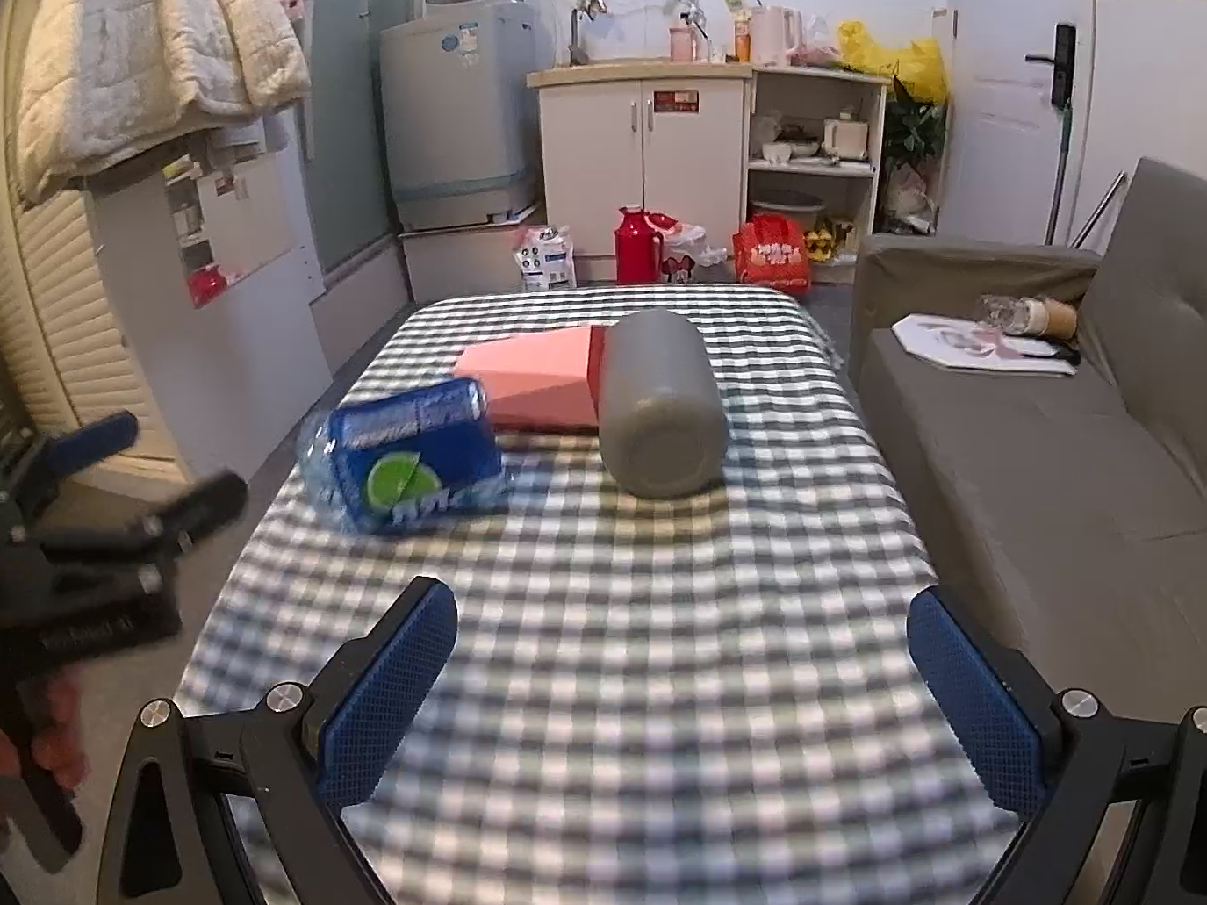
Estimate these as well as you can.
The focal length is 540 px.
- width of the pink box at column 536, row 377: 6.2 centimetres.
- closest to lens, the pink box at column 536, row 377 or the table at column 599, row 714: The table.
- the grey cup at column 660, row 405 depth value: 26.7 centimetres.
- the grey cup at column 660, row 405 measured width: 6.6 centimetres.
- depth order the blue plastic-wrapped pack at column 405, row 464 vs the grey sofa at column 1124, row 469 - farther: The grey sofa.
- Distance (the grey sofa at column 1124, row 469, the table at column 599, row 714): 81.2 centimetres.
